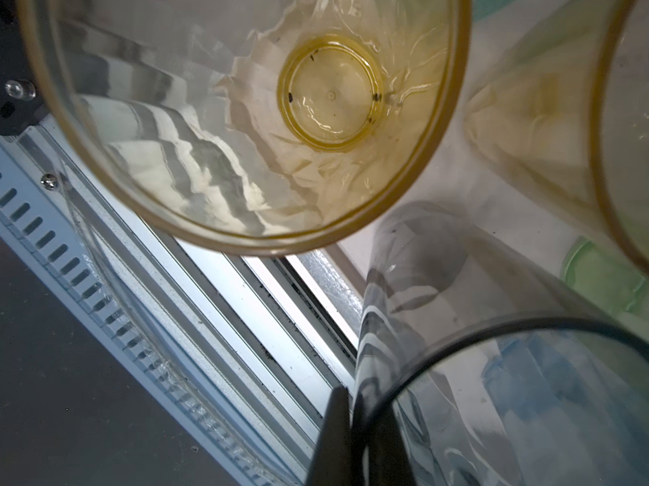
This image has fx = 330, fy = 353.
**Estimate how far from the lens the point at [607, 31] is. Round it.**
About 0.05 meters from the camera.

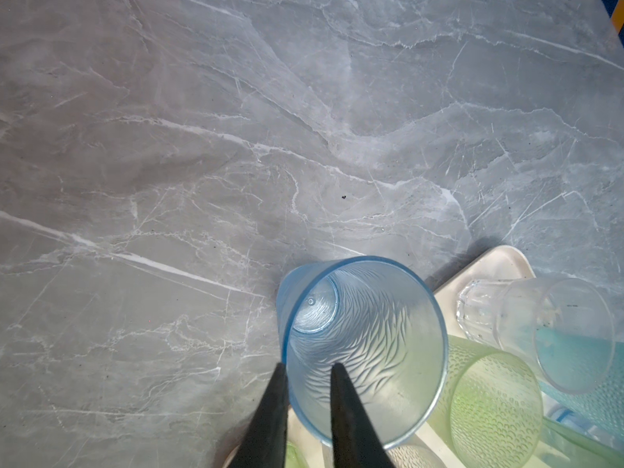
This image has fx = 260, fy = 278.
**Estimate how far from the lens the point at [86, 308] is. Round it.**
About 0.22 meters from the camera.

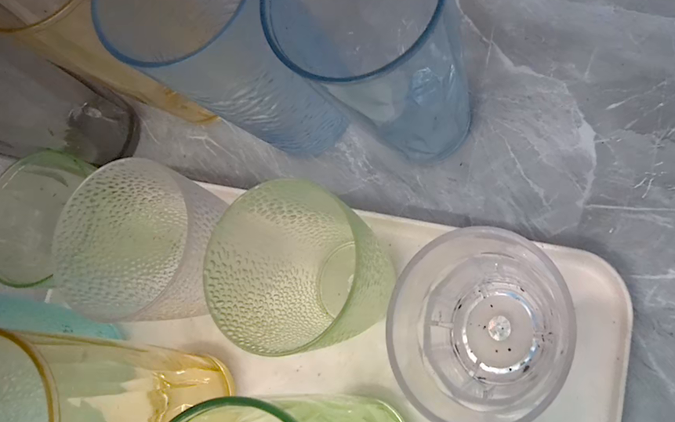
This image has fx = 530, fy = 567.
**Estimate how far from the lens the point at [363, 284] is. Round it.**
About 0.25 meters from the camera.

